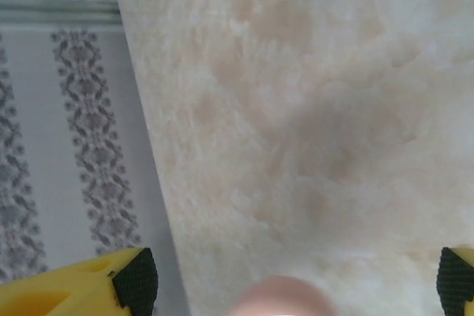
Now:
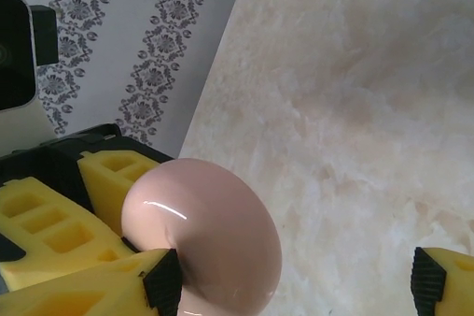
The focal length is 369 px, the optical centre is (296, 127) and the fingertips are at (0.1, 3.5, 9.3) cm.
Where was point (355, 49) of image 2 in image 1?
[274, 146]
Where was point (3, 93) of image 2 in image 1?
out of view
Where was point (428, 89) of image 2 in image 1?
[351, 152]
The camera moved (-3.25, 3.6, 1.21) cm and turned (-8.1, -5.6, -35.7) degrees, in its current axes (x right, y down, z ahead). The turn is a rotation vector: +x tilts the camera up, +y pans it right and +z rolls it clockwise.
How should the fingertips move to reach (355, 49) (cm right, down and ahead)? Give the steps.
In image 1: (274, 146)
Lens distortion: small
Corrected for the turn = (274, 146) rotated by (8.1, 5.6, 35.7) degrees = (317, 91)
Shift in y = 91 - 49 = 42 px
Pixels from centre = 91 - 127 = -36 px
Depth = (focal length * move down - pixels from centre * move ahead) / shift = (369 * 3.6 - (-36) * 1.21) / 42 = (1328.4 - (-43.56)) / 42 = 1371.96 / 42 = 32.7 cm
Right of the camera = (x - centre x) * depth / focal length = (355 - 296) * 32.7 / 369 = 5.2 cm
Down from the camera = (y - centre y) * depth / focal length = (49 - 127) * 32.7 / 369 = -6.9 cm
From the fingertips = (right, down, depth) - fingertips = (5.2, -6.9, 32.7) - (0.1, 3.5, 9.3) = (5.1, -10.4, 23.4) cm
Between the fingers? no
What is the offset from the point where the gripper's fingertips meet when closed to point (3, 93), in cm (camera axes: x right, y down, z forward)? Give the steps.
In image 1: out of view, so can't triangulate
Estimated depth ≈ 13.0 cm
Right of the camera ≈ -10.5 cm
Down from the camera ≈ -1.2 cm
From the fingertips = (right, down, depth) - fingertips = (-10.5, -1.2, 13.0) - (0.1, 3.5, 9.3) = (-10.6, -4.7, 3.7) cm
Between the fingers? no
